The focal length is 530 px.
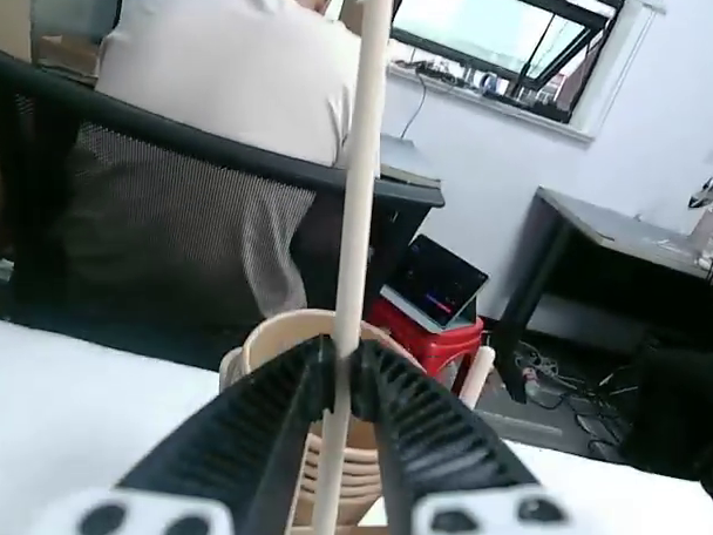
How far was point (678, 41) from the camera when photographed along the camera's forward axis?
1.93 meters

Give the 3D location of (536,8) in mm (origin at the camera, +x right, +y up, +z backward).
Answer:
(684, 984, -2030)

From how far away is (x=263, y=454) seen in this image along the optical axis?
0.09 meters

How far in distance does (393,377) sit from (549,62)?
226.0 cm

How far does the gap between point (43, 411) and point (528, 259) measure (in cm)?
205.4

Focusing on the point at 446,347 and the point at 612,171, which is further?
the point at 612,171

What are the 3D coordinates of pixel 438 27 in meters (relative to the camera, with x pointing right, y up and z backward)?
(0.317, 0.934, -2.070)

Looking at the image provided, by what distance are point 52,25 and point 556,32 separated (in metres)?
1.74

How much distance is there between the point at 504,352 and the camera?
209.8 centimetres

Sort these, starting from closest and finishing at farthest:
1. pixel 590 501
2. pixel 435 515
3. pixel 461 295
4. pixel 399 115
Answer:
pixel 435 515 → pixel 590 501 → pixel 461 295 → pixel 399 115

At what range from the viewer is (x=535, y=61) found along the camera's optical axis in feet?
6.86

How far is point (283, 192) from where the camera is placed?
1.968 ft

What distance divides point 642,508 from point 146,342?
1.791ft

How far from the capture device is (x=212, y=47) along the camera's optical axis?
665 mm

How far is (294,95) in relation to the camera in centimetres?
68.0

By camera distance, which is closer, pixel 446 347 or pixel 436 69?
pixel 446 347

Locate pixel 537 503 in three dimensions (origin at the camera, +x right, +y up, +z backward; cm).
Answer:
(2.7, -3.5, -8.0)

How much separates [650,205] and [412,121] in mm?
998

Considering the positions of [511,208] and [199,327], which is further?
[511,208]

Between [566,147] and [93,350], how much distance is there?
77.80 inches

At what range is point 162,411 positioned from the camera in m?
0.39

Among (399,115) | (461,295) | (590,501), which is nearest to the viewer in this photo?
(590,501)

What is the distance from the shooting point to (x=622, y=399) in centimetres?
200.3
